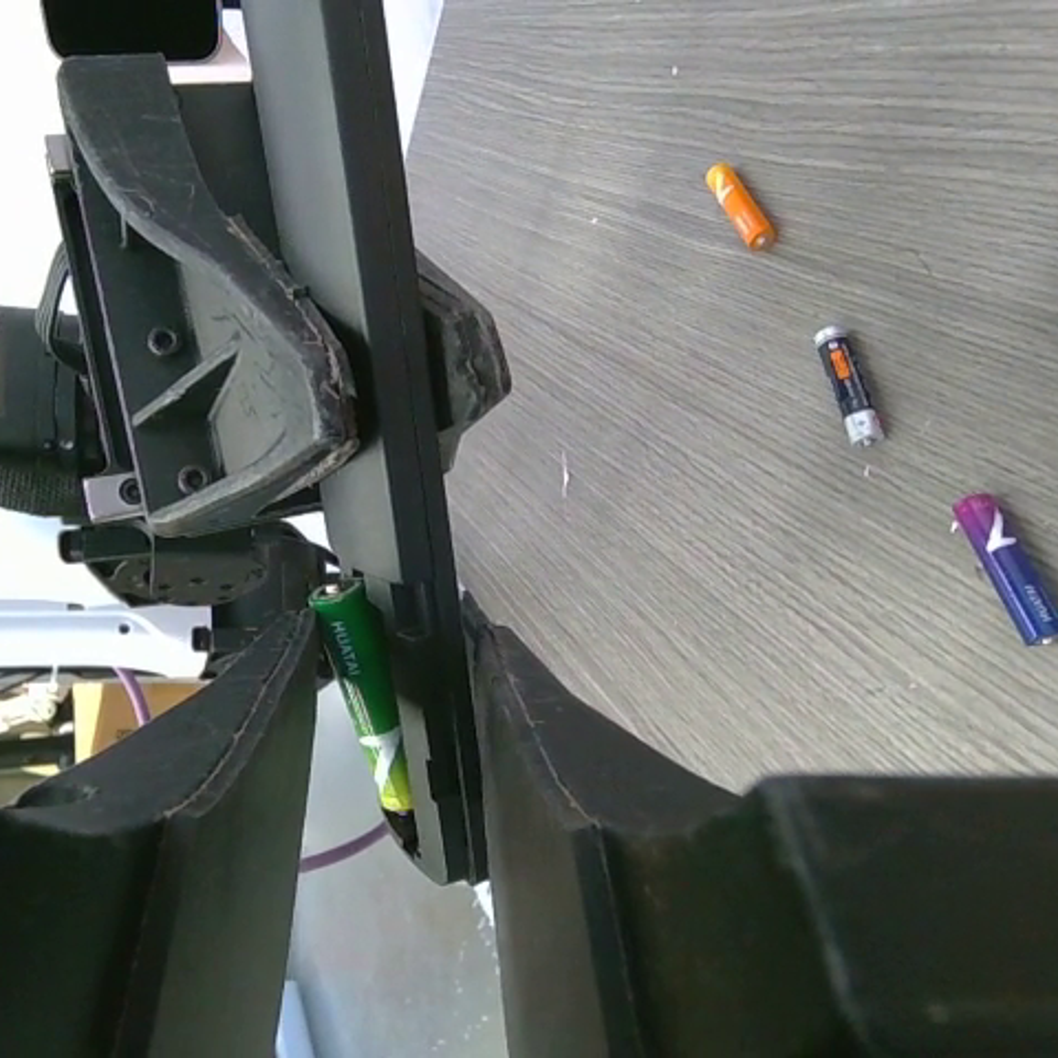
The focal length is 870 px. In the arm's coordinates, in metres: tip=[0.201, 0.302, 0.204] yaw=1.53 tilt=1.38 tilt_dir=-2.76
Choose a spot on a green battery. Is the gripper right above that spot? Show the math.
Green battery: pixel (351, 627)
Where the gripper would land: (1040, 669)
Offset right in the image ≈ 0.003 m
Offset up in the image ≈ 0.000 m
Image right, in the arm's axes = (cos(yaw), sin(yaw)) = (cos(1.53), sin(1.53)) = (0.041, 0.999)
Image up, in the arm's axes = (-sin(yaw), cos(yaw)) = (-0.999, 0.041)
Move = offset right × image right + offset up × image up = 0.003 × (0.041, 0.999) + 0.000 × (-0.999, 0.041) = (0.000, 0.003) m
Goal = tip + move = (0.201, 0.302) + (0.000, 0.003) = (0.201, 0.305) m
Distance to move = √(0.000² + 0.003²) = 0.003 m
Lined up (within 0.02 m)? 0.003 < 0.02, so yes
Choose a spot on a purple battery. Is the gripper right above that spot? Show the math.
Purple battery: pixel (1008, 563)
Where the gripper would land: (1040, 669)
Offset right in the image ≈ 0.001 m
Offset up in the image ≈ 0.028 m
Image right, in the arm's axes = (cos(yaw), sin(yaw)) = (cos(1.53), sin(1.53)) = (0.041, 0.999)
Image up, in the arm's axes = (-sin(yaw), cos(yaw)) = (-0.999, 0.041)
Move = offset right × image right + offset up × image up = 0.001 × (0.041, 0.999) + 0.028 × (-0.999, 0.041) = (-0.028, 0.002) m
Goal = tip + move = (0.201, 0.302) + (-0.028, 0.002) = (0.173, 0.304) m
Distance to move = √((-0.028)² + 0.002²) = 0.028 m
Lined up (within 0.02 m)? 0.028 ≥ 0.02, so no
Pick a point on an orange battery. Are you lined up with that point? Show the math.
Orange battery: pixel (752, 225)
Where the gripper would land: (1040, 669)
Offset right in the image ≈ -0.067 m
Offset up in the image ≈ 0.165 m
Image right, in the arm's axes = (cos(yaw), sin(yaw)) = (cos(1.53), sin(1.53)) = (0.041, 0.999)
Image up, in the arm's axes = (-sin(yaw), cos(yaw)) = (-0.999, 0.041)
Move = offset right × image right + offset up × image up = -0.067 × (0.041, 0.999) + 0.165 × (-0.999, 0.041) = (-0.168, -0.060) m
Goal = tip + move = (0.201, 0.302) + (-0.168, -0.060) = (0.033, 0.242) m
Distance to move = √((-0.168)² + (-0.060)²) = 0.178 m
Lined up (within 0.02 m)? 0.178 ≥ 0.02, so no
